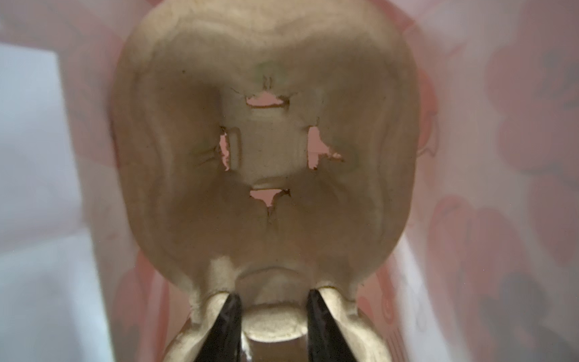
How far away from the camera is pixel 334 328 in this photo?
2.85 inches

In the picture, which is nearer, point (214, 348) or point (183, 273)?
point (214, 348)

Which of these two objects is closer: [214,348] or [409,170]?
[214,348]

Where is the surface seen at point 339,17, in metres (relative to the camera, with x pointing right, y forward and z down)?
(0.015, 0.067, -0.046)

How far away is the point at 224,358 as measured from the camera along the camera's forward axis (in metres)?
0.064

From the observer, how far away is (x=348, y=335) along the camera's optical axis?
8.8 cm

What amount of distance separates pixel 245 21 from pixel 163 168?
5.3 cm

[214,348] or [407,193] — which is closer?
[214,348]

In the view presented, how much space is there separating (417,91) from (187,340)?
0.114 meters

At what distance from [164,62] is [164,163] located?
3.1 cm

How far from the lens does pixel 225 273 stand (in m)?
0.088

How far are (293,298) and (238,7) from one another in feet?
0.311

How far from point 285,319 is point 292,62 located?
88 millimetres

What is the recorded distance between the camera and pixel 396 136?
0.081m

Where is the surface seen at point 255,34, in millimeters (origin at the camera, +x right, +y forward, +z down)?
(-11, 67, -42)

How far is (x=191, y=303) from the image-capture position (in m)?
0.087

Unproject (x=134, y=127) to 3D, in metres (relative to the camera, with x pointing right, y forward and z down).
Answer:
(-0.051, 0.071, -0.017)

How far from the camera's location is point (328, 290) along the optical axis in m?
0.088

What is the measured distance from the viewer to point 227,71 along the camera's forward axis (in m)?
0.078

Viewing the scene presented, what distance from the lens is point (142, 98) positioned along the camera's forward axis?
0.069 m
